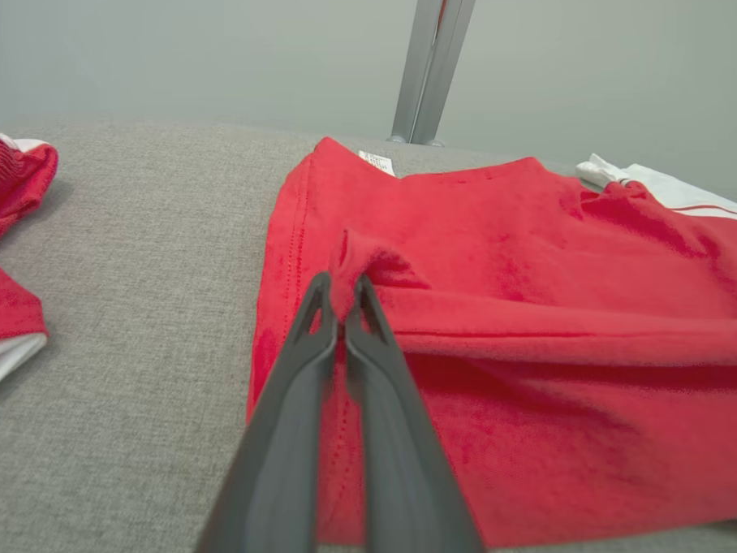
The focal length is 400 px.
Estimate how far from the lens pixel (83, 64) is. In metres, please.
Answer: 0.542
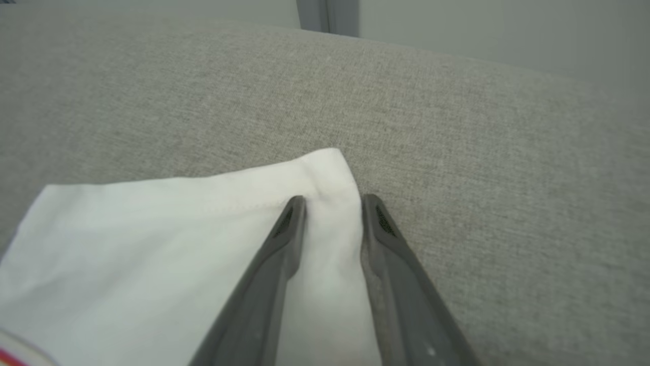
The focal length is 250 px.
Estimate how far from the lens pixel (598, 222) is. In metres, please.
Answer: 0.093
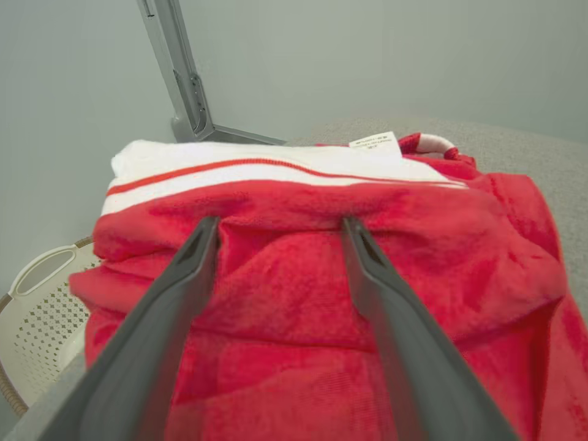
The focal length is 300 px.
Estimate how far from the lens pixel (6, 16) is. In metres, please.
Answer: 0.327
